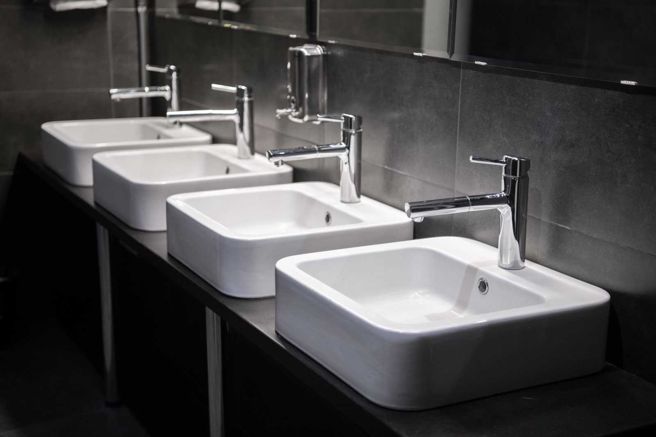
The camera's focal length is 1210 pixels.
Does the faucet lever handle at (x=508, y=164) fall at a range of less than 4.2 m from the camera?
yep
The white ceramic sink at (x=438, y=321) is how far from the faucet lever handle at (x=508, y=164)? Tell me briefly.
Roughly 0.31 m.
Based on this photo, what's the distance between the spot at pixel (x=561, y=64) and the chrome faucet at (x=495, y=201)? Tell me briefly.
It comes to 0.24 m.
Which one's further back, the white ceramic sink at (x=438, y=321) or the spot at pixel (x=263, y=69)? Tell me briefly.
The spot at pixel (x=263, y=69), by depth.
